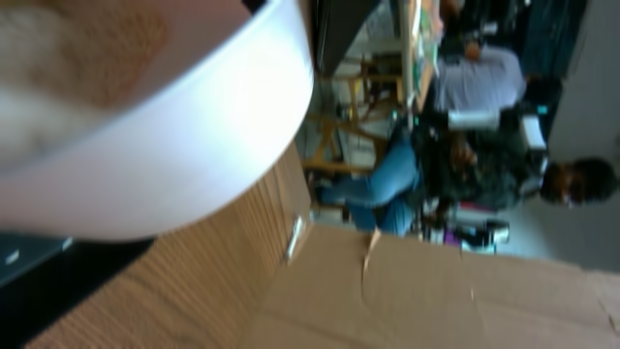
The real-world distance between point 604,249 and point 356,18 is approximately 3.59 m.
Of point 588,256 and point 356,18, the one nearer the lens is point 356,18.
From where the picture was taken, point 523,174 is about 1.29 m away.
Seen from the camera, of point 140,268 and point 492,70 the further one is point 492,70.
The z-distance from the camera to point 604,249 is 2.59 m.
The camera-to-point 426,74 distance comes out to 1.46 m.
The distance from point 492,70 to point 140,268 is 1.99 m.
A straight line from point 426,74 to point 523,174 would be 0.60 m long.
